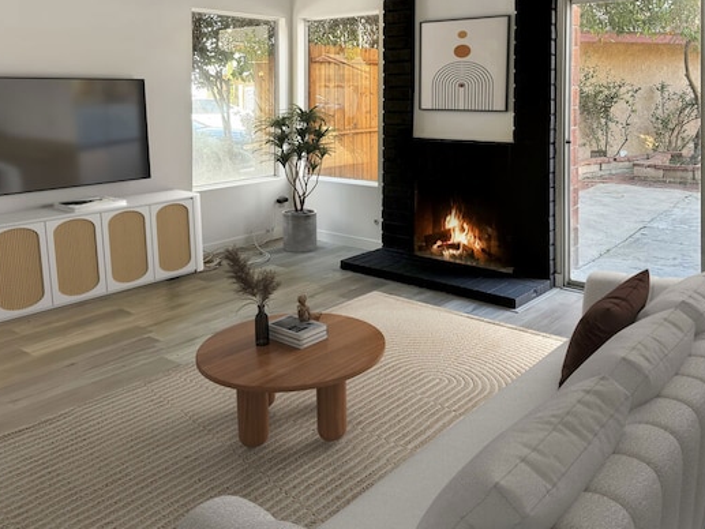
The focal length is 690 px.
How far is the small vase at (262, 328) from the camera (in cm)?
285.5
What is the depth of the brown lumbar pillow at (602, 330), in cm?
220.9
